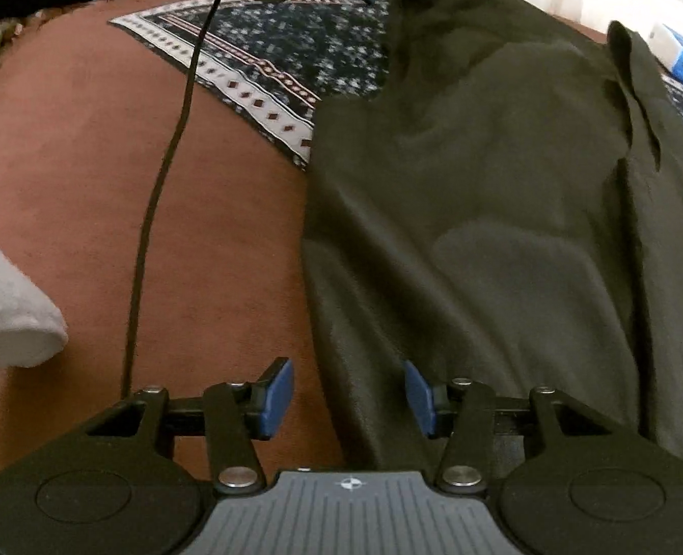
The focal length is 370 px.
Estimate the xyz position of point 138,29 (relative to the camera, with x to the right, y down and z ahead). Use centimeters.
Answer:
(-26.1, -31.7, 36.3)

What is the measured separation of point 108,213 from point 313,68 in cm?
20.1

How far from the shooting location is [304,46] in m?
0.31

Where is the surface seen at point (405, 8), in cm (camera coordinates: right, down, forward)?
(6.6, -28.1, 32.4)

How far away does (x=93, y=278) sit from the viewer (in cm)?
20.4

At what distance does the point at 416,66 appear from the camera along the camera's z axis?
0.949ft

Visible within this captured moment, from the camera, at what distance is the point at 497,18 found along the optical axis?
315 millimetres

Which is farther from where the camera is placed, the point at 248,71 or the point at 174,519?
the point at 248,71

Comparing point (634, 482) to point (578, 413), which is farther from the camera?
point (578, 413)

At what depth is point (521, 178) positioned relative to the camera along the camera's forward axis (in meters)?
0.22

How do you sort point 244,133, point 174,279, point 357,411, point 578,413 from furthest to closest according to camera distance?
point 244,133 → point 174,279 → point 357,411 → point 578,413

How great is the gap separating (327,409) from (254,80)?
261 millimetres

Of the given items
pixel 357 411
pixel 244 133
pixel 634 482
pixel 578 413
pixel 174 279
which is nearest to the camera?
pixel 634 482

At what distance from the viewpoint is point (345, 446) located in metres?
0.16

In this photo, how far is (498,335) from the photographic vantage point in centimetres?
17.6

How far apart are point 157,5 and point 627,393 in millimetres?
665

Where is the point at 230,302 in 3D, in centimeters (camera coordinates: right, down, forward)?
(-5.8, 1.3, 19.6)

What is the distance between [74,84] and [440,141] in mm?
400

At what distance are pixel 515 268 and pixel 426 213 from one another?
0.195 feet

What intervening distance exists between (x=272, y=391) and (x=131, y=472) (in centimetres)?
4.7

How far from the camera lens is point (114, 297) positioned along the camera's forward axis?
0.20 meters

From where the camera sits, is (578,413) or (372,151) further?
(372,151)

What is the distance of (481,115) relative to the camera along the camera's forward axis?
0.26 m
